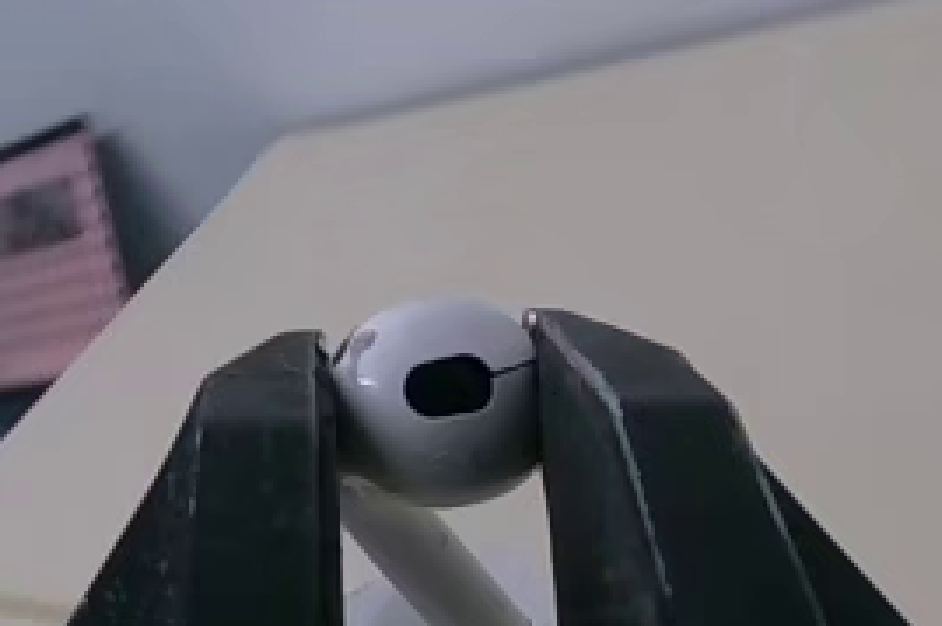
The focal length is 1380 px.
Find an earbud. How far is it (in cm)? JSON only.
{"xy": [439, 375], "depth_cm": 9.9}
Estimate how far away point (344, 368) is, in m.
0.099
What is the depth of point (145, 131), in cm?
94.6
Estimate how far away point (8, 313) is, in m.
1.063
